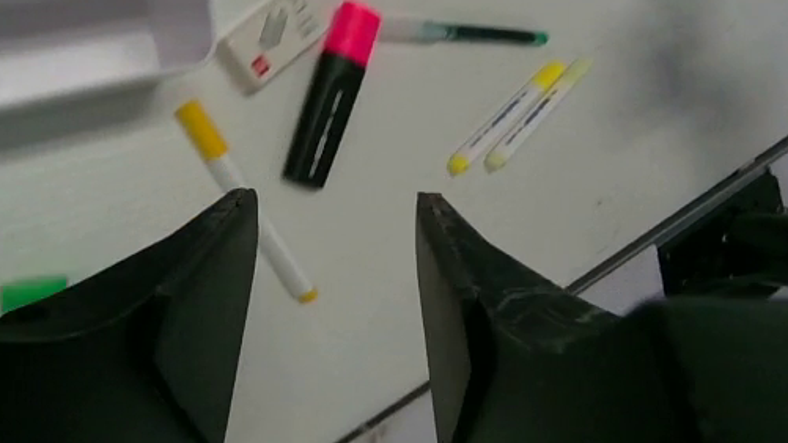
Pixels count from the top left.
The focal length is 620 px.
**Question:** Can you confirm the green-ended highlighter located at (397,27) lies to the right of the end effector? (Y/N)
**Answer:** Y.

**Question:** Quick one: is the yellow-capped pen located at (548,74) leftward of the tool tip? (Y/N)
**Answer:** N.

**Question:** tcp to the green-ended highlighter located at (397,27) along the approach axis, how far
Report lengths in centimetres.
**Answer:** 20.3cm.

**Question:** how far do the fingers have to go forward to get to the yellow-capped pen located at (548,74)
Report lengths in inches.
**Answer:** 9.0in.

